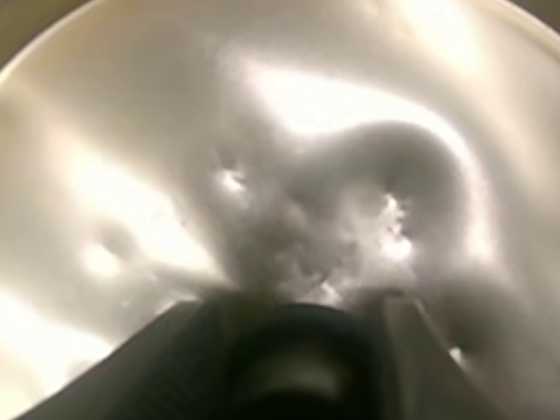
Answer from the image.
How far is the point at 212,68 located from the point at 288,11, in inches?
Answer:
0.7
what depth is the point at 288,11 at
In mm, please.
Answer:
156
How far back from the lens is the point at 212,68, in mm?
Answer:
157
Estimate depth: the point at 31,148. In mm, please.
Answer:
162
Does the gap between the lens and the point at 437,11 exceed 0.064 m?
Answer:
yes
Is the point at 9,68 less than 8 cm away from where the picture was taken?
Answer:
no
